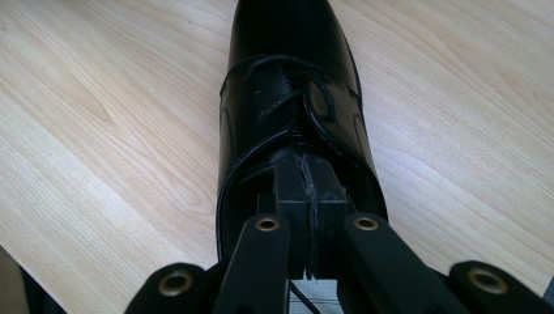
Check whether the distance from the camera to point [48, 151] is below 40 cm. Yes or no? yes
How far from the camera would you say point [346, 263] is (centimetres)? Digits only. 6.7
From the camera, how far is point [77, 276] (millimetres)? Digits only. 207
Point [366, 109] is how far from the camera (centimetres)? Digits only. 23.4
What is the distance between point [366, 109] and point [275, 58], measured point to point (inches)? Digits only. 4.5
